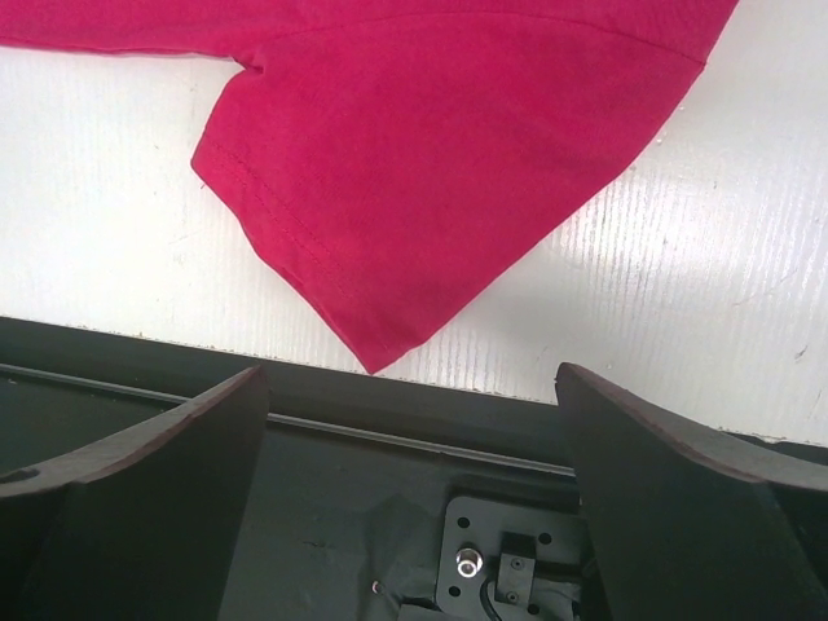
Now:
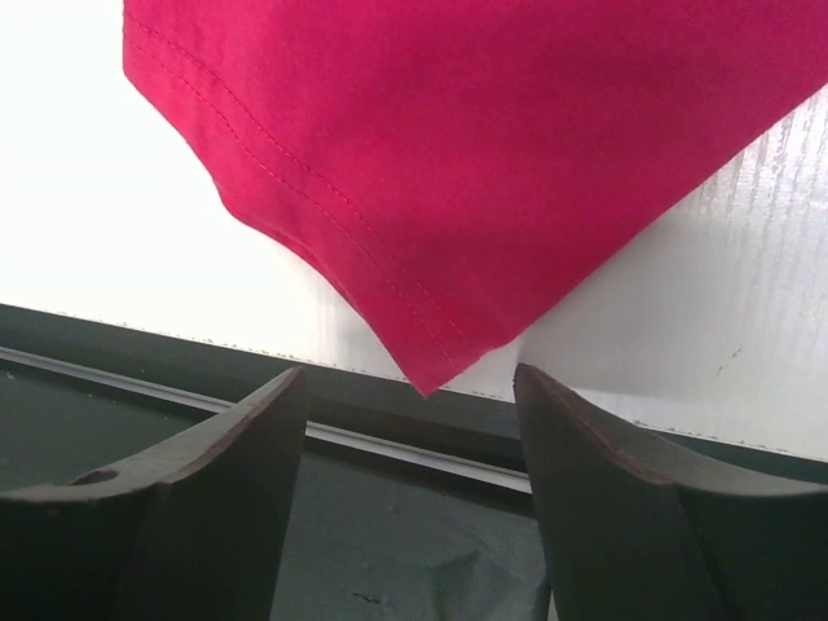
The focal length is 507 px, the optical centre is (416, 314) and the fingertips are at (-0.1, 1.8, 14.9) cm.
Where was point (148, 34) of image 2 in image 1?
[217, 148]
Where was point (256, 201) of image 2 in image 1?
[275, 249]
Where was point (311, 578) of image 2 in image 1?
[269, 535]
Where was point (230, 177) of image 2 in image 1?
[258, 237]
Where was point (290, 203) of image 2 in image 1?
[295, 252]
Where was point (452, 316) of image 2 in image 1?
[390, 325]
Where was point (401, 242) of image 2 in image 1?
[360, 280]
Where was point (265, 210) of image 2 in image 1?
[279, 255]
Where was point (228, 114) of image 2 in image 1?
[263, 198]
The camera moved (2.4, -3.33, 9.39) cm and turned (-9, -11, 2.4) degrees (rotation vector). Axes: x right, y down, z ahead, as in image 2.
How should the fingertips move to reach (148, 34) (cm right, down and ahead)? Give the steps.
Same point in image 1: (217, 148)
Lens distortion: small
Without the rotation = (217, 148) rotated by (9, 11, -2.4) degrees = (306, 74)
Shift in x = 306 - 148 = 158 px
Pixels from centre = 306 - 416 = -110 px
Depth = (focal length * move right - pixels from centre * move ahead) / shift = (507 * 2.4 - (-110) * 9.39) / 158 = (1216.8 - (-1032.9)) / 158 = 2249.7 / 158 = 14.2 cm
Right of the camera ~ -7.6 cm
Down from the camera ~ -8.0 cm
Offset = (right, down, depth) - fingertips = (-7.6, -8.0, 14.2) - (-0.1, 1.8, 14.9) = (-7.5, -9.8, -0.7) cm
Between the fingers? no
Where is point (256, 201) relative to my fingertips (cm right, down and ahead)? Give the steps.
Same point in image 1: (275, 249)
Lens distortion: small
Without the rotation = (275, 249) rotated by (9, 11, -2.4) degrees = (369, 173)
Shift in x = 369 - 256 = 113 px
Pixels from centre = 369 - 416 = -47 px
Depth = (focal length * move right - pixels from centre * move ahead) / shift = (507 * 2.4 - (-47) * 9.39) / 113 = (1216.8 - (-441.33)) / 113 = 1658.13 / 113 = 14.7 cm
Right of the camera = (x - centre x) * depth / focal length = (256 - 416) * 14.7 / 507 = -4.6 cm
Down from the camera = (y - centre y) * depth / focal length = (201 - 314) * 14.7 / 507 = -3.3 cm
Offset = (right, down, depth) - fingertips = (-4.6, -3.3, 14.7) - (-0.1, 1.8, 14.9) = (-4.5, -5.1, -0.2) cm
Between the fingers? no
